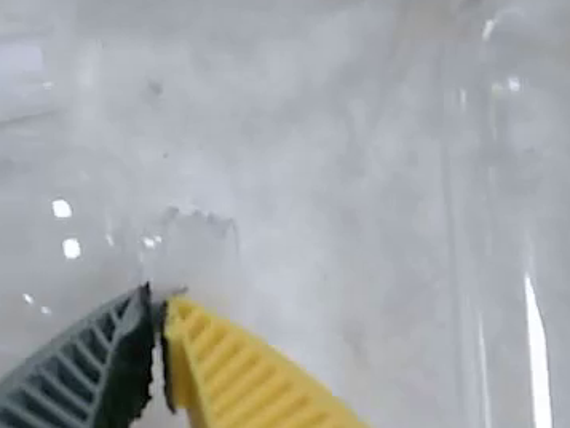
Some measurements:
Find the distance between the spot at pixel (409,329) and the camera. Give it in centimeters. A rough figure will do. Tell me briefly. The spot at pixel (409,329) sits 15 cm from the camera.
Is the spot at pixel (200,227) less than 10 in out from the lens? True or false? True.
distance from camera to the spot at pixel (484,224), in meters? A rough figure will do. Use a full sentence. Measured from the camera, the spot at pixel (484,224) is 0.16 m away.
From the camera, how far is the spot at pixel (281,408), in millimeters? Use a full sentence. The distance between the lens and the spot at pixel (281,408) is 104 mm.
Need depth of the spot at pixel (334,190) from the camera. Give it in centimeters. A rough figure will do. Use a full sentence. The distance between the lens and the spot at pixel (334,190) is 16 cm.
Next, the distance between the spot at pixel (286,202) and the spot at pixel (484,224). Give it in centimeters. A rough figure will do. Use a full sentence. The actual distance between the spot at pixel (286,202) and the spot at pixel (484,224) is close to 4 cm.
